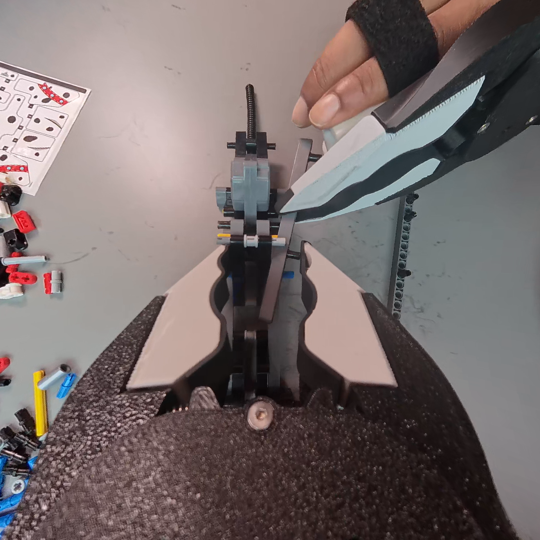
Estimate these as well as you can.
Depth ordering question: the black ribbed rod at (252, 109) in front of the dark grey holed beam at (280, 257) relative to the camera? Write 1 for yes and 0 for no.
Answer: 0
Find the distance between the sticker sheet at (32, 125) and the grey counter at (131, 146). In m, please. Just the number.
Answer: 0.083
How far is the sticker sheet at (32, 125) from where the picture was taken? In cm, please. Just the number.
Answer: 19.0
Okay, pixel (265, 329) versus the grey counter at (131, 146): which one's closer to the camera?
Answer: pixel (265, 329)
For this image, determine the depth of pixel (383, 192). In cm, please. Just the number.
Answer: 14.4
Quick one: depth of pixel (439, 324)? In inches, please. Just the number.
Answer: 7.0
